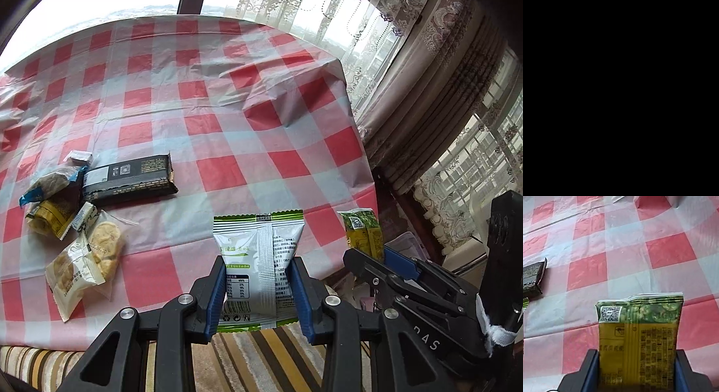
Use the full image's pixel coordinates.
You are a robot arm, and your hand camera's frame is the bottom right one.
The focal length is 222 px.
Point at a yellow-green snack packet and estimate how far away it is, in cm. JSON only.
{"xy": [639, 340], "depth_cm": 11.3}
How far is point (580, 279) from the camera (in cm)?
28.2
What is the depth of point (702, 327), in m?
0.207
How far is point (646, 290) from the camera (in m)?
0.247
